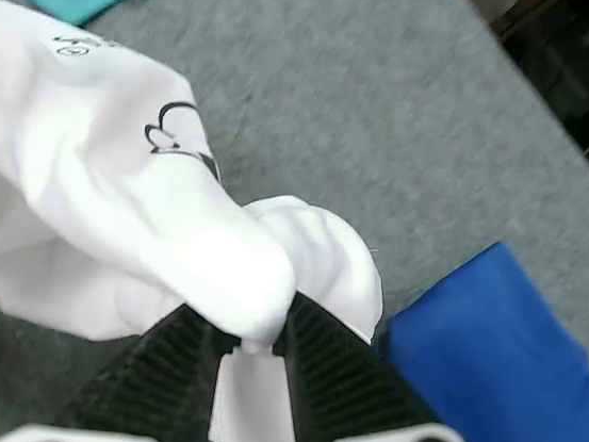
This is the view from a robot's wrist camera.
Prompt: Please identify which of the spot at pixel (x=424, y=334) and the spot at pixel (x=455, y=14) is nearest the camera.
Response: spot at pixel (x=424, y=334)

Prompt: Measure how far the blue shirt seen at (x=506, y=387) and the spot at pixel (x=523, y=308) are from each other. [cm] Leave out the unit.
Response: 5.9

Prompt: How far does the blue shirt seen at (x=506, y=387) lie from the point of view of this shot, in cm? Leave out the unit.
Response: 33.6

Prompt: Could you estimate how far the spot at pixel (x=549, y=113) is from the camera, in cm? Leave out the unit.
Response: 43.5

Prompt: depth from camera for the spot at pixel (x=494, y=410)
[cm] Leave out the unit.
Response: 33.1

